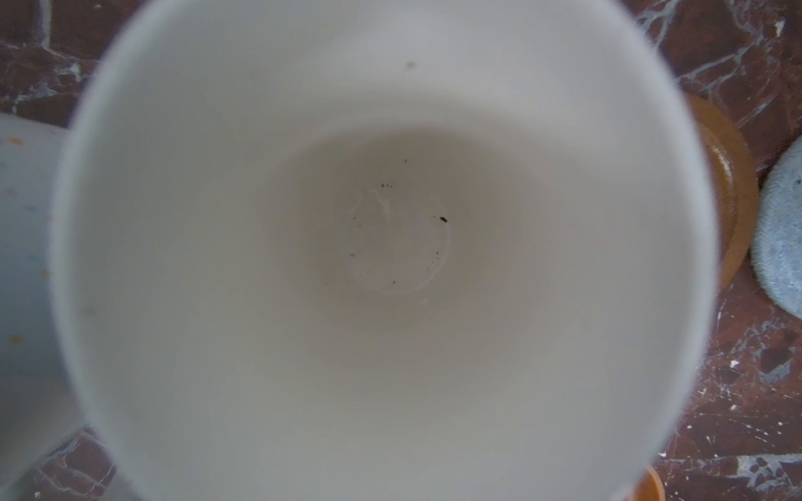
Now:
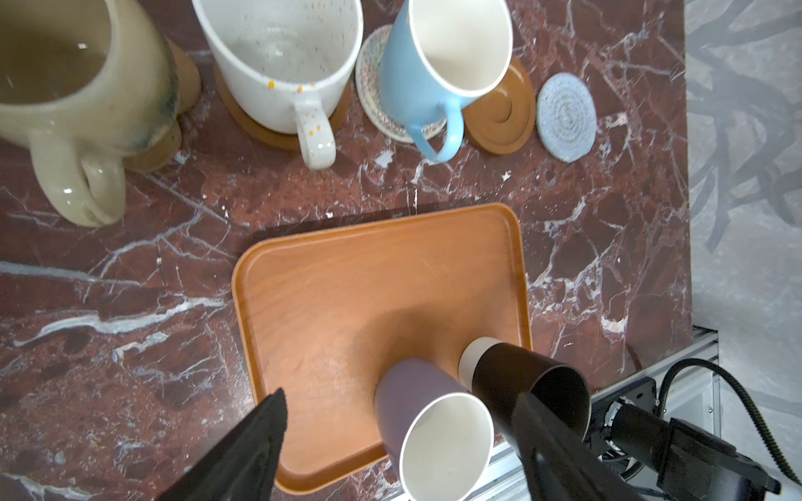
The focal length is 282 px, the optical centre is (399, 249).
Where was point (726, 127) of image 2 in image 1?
out of view
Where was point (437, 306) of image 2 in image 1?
out of view
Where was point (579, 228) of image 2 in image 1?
out of view
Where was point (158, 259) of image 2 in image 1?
[35, 493]
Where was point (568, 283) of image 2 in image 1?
out of view
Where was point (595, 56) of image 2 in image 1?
out of view
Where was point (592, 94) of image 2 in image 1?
out of view
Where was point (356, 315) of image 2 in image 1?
out of view
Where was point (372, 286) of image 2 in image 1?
out of view
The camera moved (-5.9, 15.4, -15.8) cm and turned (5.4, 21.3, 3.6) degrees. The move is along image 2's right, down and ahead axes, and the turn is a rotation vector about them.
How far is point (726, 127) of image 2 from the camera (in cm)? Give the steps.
In image 1: out of view, so can't triangulate
Estimated depth ≈ 49.5 cm
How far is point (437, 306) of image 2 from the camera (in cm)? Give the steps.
In image 1: out of view, so can't triangulate
Estimated depth ≈ 31.4 cm
